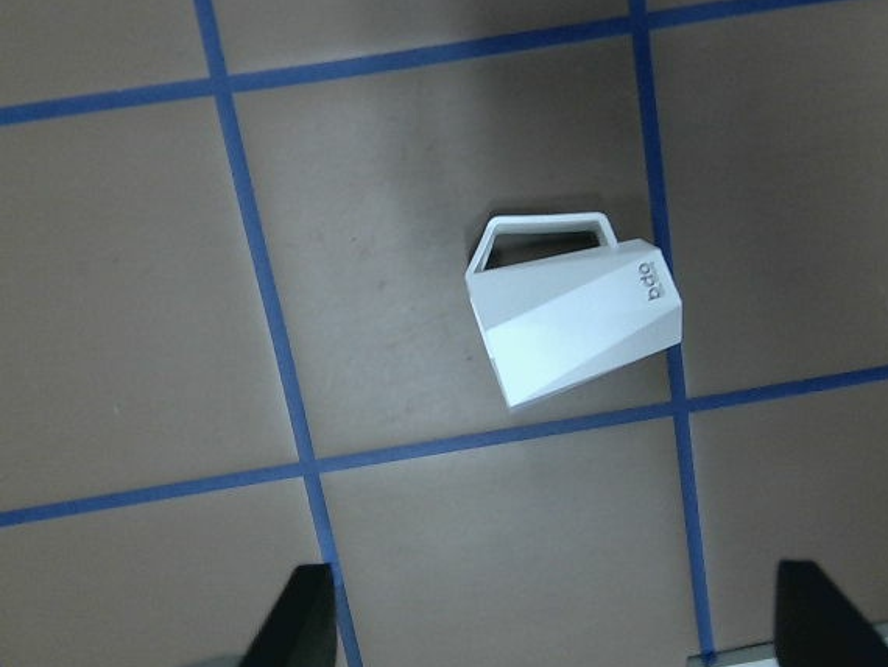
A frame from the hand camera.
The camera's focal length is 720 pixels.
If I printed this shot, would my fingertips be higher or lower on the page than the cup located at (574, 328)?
lower
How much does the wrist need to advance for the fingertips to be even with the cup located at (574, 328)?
about 22.1cm
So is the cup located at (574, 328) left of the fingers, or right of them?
right
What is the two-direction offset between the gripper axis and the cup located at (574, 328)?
2.5cm right; 2.6cm up
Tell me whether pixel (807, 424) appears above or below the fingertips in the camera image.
above
